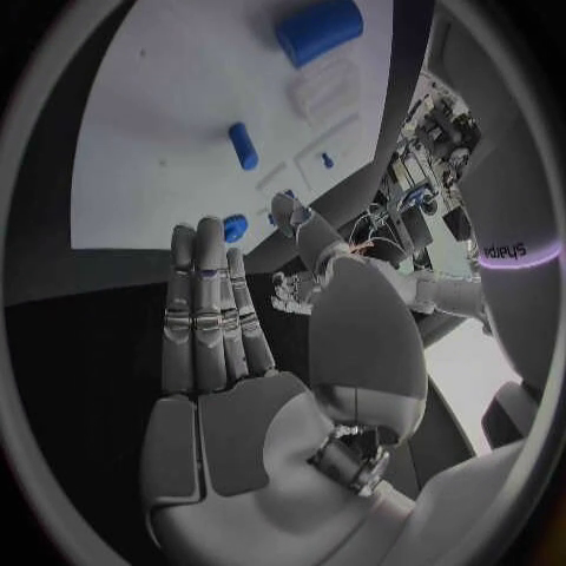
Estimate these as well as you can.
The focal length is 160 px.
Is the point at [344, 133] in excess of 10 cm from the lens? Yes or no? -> Yes
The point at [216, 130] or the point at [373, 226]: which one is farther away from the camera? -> The point at [373, 226]
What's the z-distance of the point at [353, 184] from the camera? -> 36.9 cm
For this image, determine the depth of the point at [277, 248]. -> 56.3 cm
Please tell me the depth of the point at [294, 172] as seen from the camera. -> 23.2 cm
